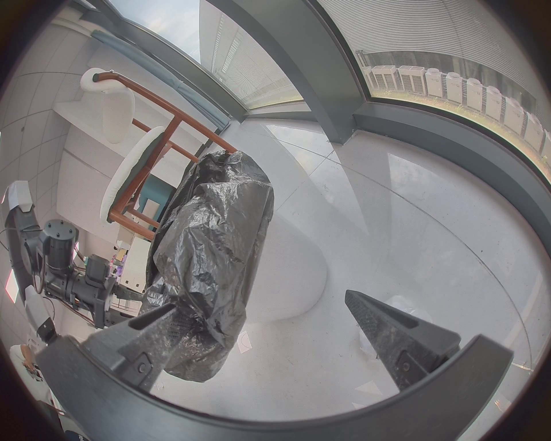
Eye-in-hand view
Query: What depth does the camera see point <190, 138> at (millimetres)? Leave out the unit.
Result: 2087
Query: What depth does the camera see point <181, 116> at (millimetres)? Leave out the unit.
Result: 381
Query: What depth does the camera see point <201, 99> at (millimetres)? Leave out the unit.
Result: 1581
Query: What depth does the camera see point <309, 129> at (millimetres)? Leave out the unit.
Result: 532
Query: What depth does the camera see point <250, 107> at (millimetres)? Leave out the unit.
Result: 1230
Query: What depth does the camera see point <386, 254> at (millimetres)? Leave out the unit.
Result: 218
